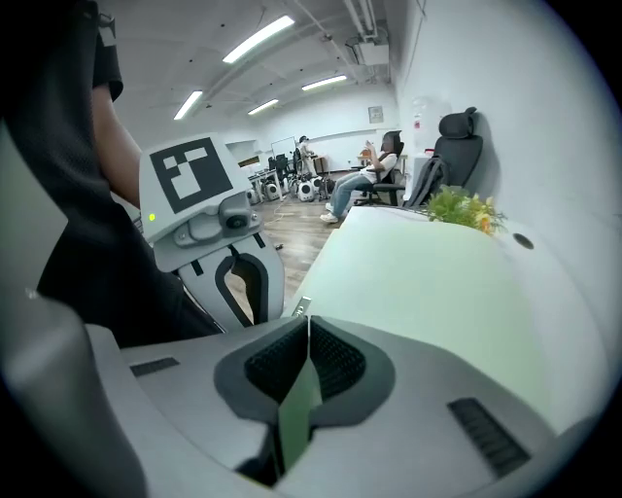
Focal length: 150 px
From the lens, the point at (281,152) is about five hundred centimetres away.
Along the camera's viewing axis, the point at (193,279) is ten centimetres out.
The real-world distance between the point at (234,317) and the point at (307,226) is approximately one hundred ninety-six centimetres.
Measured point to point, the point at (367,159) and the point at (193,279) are two hundred eighty-four centimetres apart.
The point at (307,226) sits two hundred four centimetres from the camera.
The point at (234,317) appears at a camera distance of eleven centimetres.
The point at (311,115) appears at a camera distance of three hundred ninety-three centimetres.
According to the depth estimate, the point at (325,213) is two hundred twenty-eight centimetres from the camera.
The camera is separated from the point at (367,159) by two hundred twenty-five centimetres.
